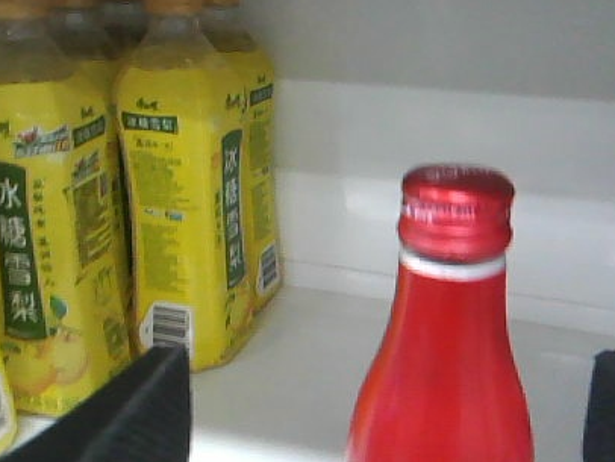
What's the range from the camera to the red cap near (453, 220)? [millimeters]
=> 172 mm
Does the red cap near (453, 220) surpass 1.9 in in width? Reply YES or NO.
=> NO
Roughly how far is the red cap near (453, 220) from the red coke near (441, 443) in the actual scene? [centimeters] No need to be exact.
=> 6 cm
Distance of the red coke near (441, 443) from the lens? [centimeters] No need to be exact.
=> 18 cm
